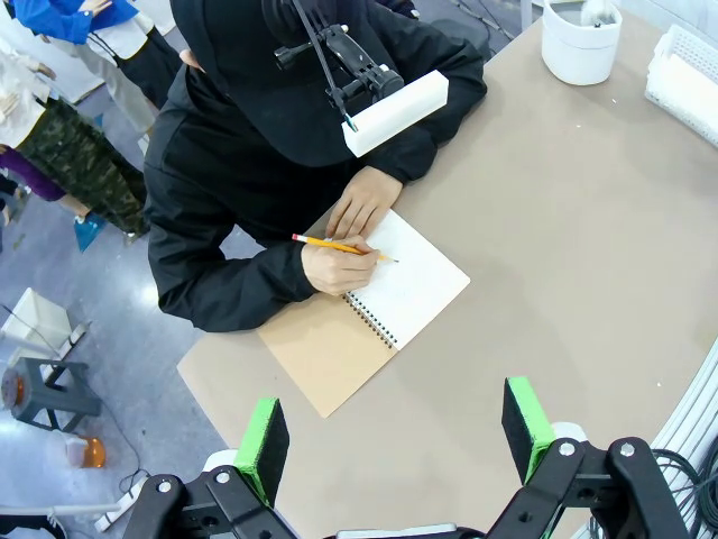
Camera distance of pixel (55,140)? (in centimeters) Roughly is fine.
Around 125 cm
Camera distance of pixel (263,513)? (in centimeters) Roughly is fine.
Around 8 cm
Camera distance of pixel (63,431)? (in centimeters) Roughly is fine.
Around 150 cm
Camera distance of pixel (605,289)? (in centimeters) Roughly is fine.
Around 49 cm
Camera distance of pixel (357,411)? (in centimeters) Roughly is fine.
Around 53 cm
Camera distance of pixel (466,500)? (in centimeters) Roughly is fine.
Around 45 cm
